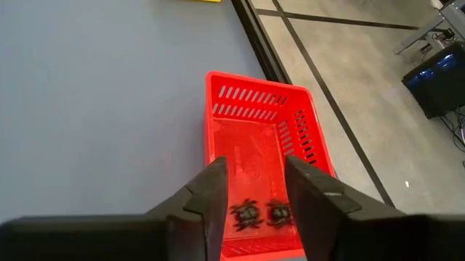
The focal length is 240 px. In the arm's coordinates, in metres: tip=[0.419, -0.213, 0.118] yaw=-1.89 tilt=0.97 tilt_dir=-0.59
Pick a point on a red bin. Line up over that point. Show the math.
Red bin: pixel (308, 149)
Spot straight below the gripper: (195, 219)
Error right in the image ≈ 0.100 m
Error up in the image ≈ 0.067 m
Image right, in the arm's axes = (cos(yaw), sin(yaw)) = (cos(-1.89), sin(-1.89)) = (-0.314, -0.949)
Image up, in the arm's axes = (-sin(yaw), cos(yaw)) = (0.949, -0.314)
Move = error right × image right + error up × image up = 0.100 × (-0.314, -0.949) + 0.067 × (0.949, -0.314) = (0.032, -0.116) m
Target = tip + move = (0.419, -0.213) + (0.032, -0.116) = (0.451, -0.329) m
Length of the move = √(0.032² + (-0.116)²) = 0.120 m
Lined up to begin with (within 0.02 m)? 0.120 ≥ 0.02, so no
